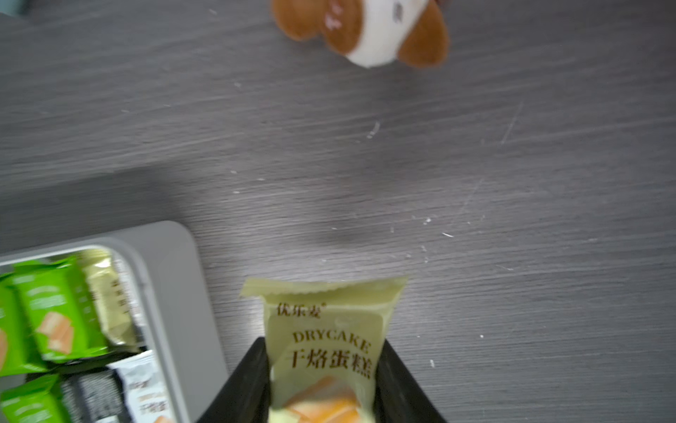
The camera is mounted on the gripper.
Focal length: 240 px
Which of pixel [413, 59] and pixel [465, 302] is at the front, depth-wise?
Pixel [413, 59] is the nearer one.

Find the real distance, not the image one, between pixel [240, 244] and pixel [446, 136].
My estimate is 16.9 centimetres.

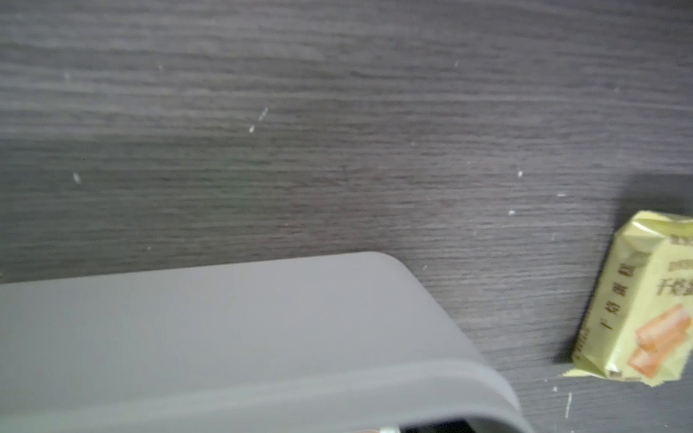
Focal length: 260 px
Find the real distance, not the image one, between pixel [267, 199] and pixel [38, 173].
My estimate is 6.8 centimetres.

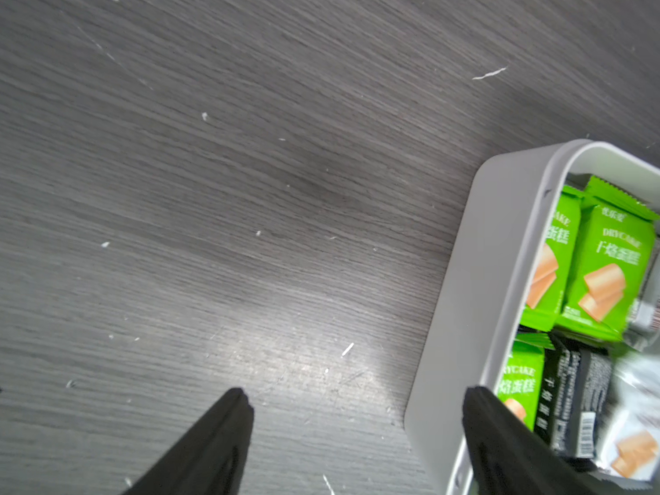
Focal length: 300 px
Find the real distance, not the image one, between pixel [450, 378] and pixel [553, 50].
My estimate is 19.5 centimetres.

